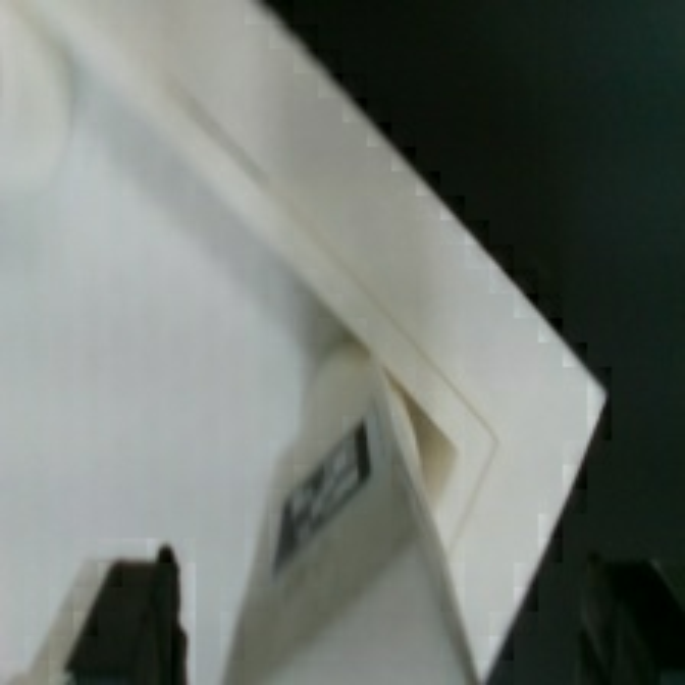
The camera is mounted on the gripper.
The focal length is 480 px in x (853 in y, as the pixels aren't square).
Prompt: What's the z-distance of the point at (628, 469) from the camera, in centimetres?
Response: 15.4 centimetres

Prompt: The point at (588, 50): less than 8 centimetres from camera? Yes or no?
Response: no

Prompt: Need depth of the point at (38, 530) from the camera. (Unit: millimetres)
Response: 150 millimetres

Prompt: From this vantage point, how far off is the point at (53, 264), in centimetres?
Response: 14.1 centimetres

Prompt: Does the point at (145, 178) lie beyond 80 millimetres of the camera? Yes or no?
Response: yes

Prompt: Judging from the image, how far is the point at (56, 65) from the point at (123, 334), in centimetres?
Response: 4.4 centimetres

